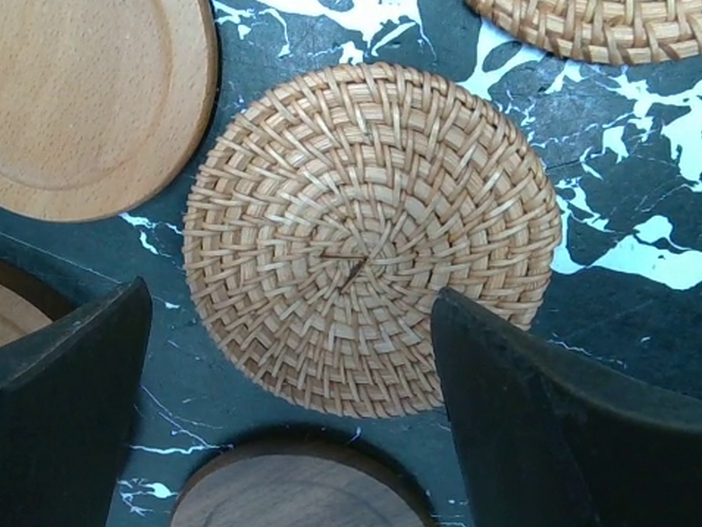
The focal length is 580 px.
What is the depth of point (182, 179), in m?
0.16
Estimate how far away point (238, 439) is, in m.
0.18
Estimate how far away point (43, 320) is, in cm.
16.5
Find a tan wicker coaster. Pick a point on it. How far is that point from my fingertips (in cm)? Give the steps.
Where the fingertips would meet: at (287, 301), depth ≈ 14.9 cm
Tan wicker coaster: at (366, 188), depth ≈ 14.7 cm
Forward = object depth − fingertip depth = 14.7 − 14.9 = -0.2 cm
Right of the fingertips ≈ 2.0 cm
Down from the fingertips ≈ -2.9 cm
Straight-line distance = √(forward² + right² + down²) = √((-0.2)² + 2.0² + (-2.9)²) = 3.5 cm
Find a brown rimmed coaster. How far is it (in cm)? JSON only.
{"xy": [52, 44], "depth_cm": 14.6}
